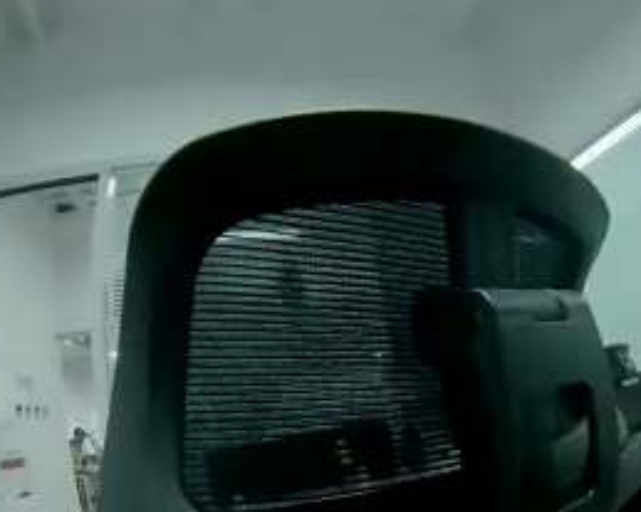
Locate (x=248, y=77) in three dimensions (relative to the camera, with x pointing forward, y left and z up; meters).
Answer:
(2.379, 0.461, 1.082)

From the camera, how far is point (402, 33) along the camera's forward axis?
2.813 m

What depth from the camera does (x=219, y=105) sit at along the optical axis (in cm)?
226.2

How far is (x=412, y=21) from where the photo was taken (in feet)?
9.528

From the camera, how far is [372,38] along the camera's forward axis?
2.727 metres

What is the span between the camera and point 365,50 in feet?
8.719

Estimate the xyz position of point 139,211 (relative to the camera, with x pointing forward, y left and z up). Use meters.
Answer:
(0.177, 0.082, 0.022)

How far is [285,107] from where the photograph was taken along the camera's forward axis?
2.332 metres

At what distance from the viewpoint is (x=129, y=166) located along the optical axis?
2021mm

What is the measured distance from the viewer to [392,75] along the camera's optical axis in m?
2.609

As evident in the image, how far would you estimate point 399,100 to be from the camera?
2.526 meters
